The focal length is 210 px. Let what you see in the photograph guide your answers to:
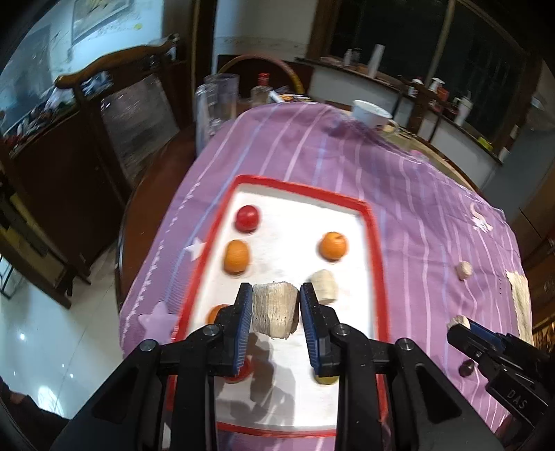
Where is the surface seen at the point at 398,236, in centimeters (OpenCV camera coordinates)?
(19.5, 0.5, 30.1)

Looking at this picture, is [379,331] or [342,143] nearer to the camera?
[379,331]

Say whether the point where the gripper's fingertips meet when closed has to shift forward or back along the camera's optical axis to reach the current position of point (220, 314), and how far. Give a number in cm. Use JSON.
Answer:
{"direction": "back", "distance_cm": 3.8}

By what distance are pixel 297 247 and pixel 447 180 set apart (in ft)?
1.881

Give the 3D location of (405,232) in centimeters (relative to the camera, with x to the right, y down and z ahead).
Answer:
(21.5, -0.2, 30.9)

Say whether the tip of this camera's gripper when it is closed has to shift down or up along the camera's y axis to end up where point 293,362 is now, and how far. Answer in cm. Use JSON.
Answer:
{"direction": "down", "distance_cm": 9.2}

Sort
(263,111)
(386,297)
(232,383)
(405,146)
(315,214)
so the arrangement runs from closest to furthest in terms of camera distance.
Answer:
(232,383)
(386,297)
(315,214)
(263,111)
(405,146)

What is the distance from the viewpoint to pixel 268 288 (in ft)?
0.367

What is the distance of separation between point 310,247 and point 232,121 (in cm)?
27.0

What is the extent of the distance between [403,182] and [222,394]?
501mm

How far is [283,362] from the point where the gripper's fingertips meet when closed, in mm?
105

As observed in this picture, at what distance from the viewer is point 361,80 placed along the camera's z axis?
1.152 m

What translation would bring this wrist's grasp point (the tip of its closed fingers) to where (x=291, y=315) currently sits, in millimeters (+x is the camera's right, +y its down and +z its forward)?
(8, 9, -22)

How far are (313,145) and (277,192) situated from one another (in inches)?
6.20

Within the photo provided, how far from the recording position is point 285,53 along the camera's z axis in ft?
3.845

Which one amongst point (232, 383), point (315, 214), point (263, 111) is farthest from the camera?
point (263, 111)

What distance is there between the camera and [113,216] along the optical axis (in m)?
0.968

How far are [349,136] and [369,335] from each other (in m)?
0.431

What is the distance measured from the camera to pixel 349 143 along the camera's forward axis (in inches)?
17.91

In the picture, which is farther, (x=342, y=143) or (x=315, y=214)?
(x=342, y=143)

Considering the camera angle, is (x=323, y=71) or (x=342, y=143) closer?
(x=342, y=143)

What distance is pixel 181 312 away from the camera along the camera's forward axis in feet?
0.563

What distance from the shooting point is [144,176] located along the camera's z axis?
0.358 metres

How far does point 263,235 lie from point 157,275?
0.478ft

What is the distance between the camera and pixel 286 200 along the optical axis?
1.029 ft

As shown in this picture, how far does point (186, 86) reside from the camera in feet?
3.652

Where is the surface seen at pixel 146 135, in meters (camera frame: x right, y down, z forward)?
(-0.381, -0.286, 0.492)
